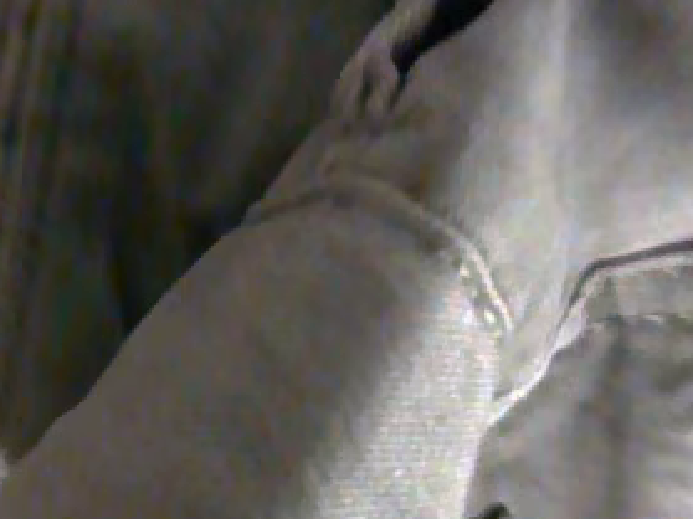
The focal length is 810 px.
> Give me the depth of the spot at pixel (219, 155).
11.7 cm
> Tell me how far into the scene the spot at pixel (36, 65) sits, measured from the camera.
10.0 cm
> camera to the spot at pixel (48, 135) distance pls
10.3 cm
